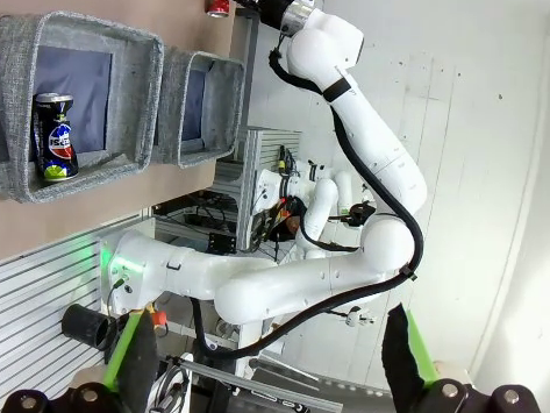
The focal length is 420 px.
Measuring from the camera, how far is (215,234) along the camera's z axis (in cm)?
219.0

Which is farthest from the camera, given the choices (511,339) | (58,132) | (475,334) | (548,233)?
(475,334)

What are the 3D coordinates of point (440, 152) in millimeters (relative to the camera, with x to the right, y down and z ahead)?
(1368, -441, 3285)

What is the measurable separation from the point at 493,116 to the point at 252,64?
212.7 centimetres

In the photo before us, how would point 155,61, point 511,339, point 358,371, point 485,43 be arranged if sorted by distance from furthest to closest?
point 358,371
point 485,43
point 511,339
point 155,61

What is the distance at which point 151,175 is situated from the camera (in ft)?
2.685

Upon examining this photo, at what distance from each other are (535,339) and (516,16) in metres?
2.528

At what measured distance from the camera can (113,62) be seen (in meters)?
0.615

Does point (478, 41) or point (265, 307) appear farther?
point (478, 41)

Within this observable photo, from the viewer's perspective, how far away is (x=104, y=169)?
603mm

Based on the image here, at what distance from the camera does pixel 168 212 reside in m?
2.357

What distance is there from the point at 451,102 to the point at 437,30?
2.027ft

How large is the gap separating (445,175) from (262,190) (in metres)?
1.964

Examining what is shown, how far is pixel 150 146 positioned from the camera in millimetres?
665

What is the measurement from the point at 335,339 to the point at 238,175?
2423 millimetres

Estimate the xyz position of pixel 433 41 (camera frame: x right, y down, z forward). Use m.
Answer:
(1.327, -1.364, 3.151)

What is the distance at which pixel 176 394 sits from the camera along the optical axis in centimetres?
119.2

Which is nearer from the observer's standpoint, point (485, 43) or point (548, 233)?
point (548, 233)

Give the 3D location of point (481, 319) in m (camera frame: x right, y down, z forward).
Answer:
(1.854, 0.991, 3.350)

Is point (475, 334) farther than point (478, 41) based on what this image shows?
Yes

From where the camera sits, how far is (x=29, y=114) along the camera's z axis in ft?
1.255

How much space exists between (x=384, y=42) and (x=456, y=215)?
1.561 meters

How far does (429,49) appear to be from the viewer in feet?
10.416
